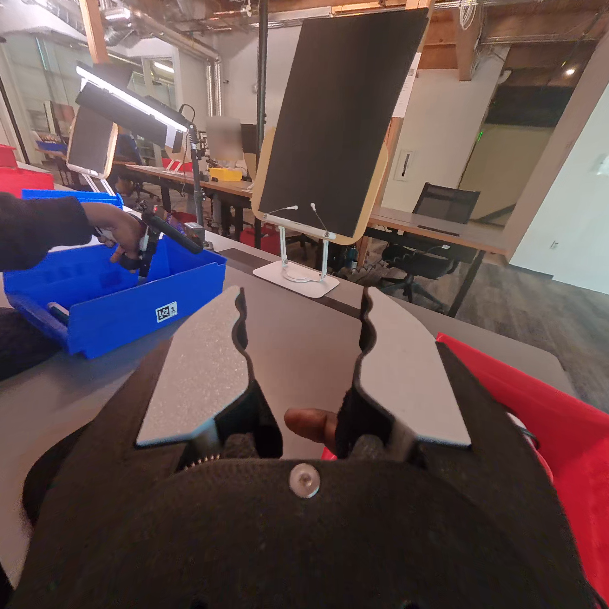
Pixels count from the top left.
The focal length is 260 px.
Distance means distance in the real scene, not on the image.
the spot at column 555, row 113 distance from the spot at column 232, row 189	234 in
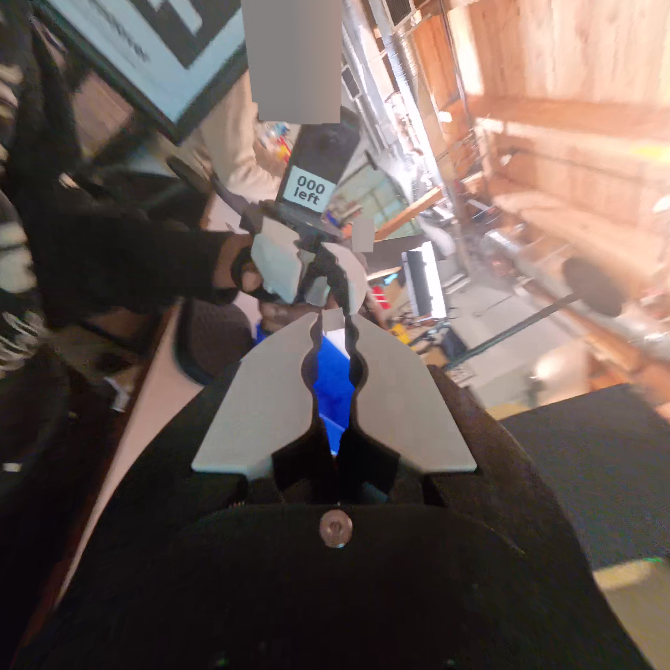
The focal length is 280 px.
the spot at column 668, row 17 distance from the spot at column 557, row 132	33 in
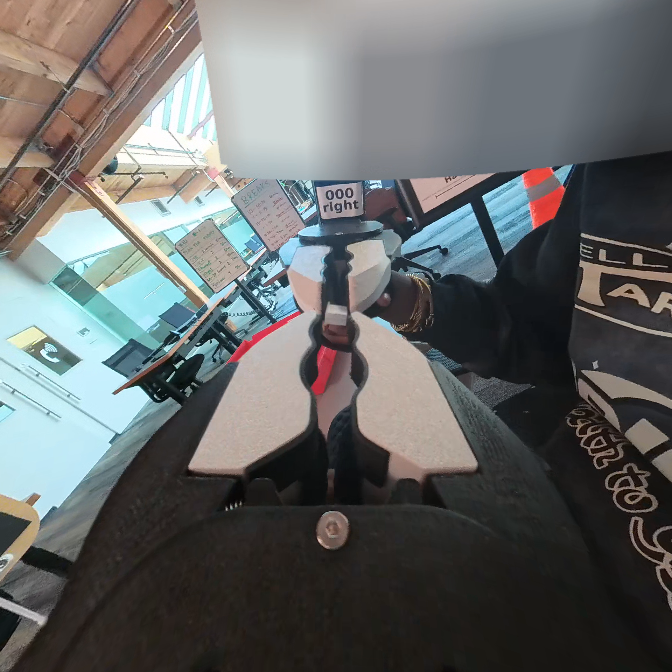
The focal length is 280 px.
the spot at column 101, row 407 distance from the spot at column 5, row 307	75 in
